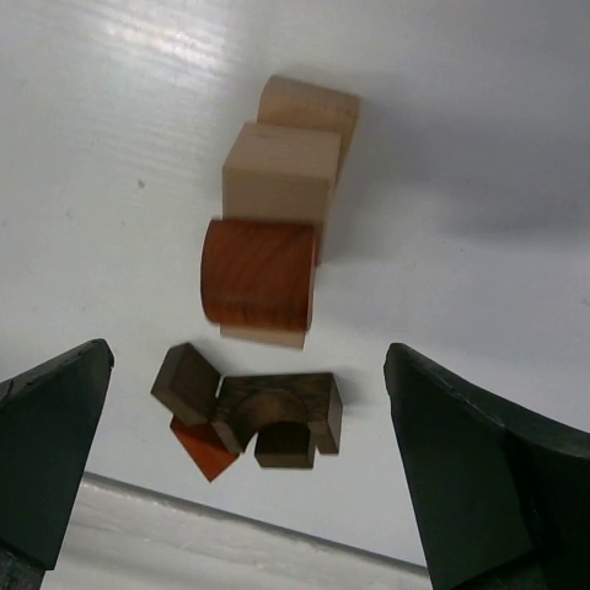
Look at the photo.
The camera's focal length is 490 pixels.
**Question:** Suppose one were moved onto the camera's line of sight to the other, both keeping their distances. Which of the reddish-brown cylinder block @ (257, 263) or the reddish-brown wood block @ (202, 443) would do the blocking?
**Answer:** the reddish-brown cylinder block

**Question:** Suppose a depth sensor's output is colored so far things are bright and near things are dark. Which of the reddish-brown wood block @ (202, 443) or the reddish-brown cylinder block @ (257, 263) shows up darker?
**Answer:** the reddish-brown cylinder block

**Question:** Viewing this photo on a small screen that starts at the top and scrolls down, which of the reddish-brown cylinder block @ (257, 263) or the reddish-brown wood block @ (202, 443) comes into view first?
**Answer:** the reddish-brown cylinder block

